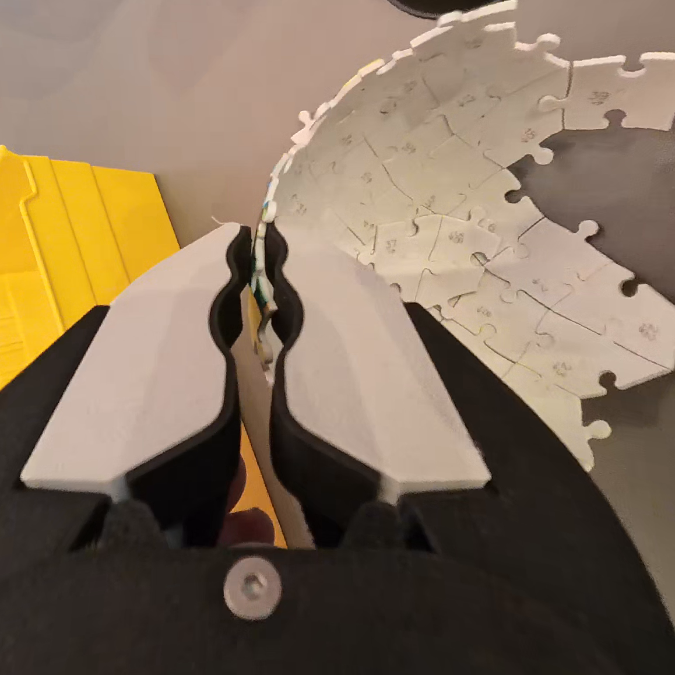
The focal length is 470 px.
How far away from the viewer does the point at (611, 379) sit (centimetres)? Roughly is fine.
19
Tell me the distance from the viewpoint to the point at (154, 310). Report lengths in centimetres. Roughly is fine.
9
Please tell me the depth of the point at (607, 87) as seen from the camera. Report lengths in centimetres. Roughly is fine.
14
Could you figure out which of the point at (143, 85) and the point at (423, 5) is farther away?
point at (143, 85)
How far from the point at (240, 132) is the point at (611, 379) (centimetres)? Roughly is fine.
21
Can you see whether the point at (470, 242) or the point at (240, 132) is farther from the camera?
point at (240, 132)
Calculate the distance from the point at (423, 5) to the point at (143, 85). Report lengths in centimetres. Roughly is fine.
21
